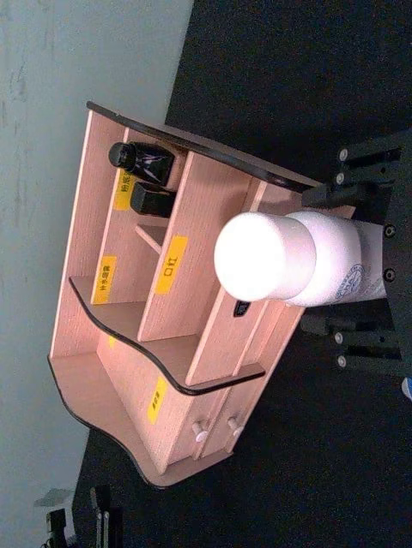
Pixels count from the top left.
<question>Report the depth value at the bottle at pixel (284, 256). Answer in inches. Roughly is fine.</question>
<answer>The bottle at pixel (284, 256) sits about 5 in away.</answer>
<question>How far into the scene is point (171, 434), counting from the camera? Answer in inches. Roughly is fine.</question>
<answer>The camera is 11 in from point (171, 434).</answer>
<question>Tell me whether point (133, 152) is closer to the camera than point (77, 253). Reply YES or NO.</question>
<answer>YES.</answer>
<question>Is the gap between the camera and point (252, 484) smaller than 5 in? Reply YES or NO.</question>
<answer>NO.</answer>
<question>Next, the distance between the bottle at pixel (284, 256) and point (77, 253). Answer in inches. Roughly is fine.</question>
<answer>10 in</answer>
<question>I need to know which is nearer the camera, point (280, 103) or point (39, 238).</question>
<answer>Point (280, 103) is closer to the camera.</answer>
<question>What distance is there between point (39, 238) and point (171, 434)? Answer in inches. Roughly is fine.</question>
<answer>About 12 in apart.</answer>
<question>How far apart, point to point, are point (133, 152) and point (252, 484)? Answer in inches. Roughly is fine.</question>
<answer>About 12 in.</answer>
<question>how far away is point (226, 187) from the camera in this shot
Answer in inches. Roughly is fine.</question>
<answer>The depth is 10 in.</answer>
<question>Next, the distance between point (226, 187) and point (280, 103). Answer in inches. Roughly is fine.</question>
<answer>That's roughly 4 in.</answer>
